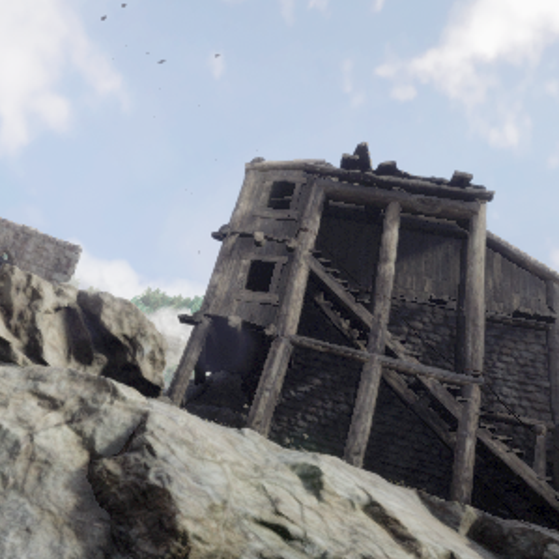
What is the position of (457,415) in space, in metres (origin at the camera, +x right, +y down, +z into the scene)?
(4.05, 3.19, 15.26)

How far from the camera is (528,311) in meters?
18.1

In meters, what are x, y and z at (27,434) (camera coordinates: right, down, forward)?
(-4.20, 2.58, 9.55)

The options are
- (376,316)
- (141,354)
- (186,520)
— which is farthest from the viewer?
(376,316)

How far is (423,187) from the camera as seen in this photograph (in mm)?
17970

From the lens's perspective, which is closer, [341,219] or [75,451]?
[75,451]

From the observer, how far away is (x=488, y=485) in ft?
54.1

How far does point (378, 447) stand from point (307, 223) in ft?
21.1

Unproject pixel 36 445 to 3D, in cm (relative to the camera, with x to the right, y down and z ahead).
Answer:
(-396, 271, 938)

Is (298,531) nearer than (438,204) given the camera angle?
Yes

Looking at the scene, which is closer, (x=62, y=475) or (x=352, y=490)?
(x=62, y=475)

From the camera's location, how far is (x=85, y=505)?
8748 millimetres

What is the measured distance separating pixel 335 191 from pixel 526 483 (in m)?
8.76

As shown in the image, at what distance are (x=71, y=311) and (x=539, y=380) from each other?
12.8 meters

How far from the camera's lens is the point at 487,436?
49.4ft

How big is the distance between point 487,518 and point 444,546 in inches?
123

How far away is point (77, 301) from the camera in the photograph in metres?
12.4

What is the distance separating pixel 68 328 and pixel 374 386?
7667 millimetres

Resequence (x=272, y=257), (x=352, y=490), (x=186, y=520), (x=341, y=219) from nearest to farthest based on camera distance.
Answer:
1. (x=186, y=520)
2. (x=352, y=490)
3. (x=272, y=257)
4. (x=341, y=219)

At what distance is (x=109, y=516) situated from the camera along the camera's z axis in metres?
8.62

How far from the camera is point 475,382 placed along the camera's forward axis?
1556 cm

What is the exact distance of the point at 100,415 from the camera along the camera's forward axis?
999cm

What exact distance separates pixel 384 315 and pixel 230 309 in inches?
159
